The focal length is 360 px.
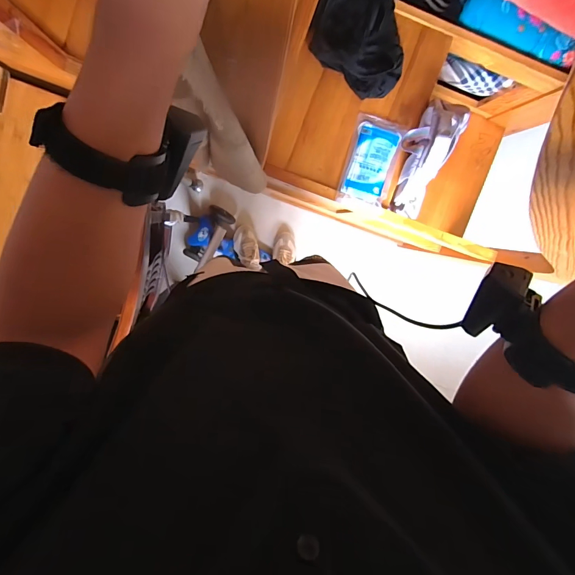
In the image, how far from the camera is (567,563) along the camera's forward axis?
0.216 meters

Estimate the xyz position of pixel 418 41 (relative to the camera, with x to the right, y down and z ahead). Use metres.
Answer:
(0.326, -0.618, 0.847)

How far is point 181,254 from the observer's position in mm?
1461

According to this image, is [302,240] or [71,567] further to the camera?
[302,240]

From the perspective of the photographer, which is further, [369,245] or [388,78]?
[369,245]

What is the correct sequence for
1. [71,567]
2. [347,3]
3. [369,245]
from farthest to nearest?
[369,245], [347,3], [71,567]

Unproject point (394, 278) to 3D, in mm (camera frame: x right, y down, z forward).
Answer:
(390, -46, 1322)

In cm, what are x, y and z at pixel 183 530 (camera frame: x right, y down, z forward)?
(-7.2, 16.2, 25.6)

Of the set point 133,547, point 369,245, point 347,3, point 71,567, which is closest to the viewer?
point 71,567

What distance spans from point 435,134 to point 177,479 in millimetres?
815

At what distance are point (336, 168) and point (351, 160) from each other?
0.140 ft

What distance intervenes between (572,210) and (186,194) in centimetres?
128.3

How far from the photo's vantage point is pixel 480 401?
33.4 cm

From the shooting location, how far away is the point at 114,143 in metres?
0.194

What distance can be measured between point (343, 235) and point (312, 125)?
0.619 m

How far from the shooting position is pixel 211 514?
267 millimetres

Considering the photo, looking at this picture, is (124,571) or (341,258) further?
(341,258)

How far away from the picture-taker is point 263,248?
1.475 m

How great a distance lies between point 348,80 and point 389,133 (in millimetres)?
165

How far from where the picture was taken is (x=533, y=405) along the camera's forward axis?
291 mm

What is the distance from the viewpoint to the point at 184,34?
6.48 inches

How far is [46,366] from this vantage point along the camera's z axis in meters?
0.246
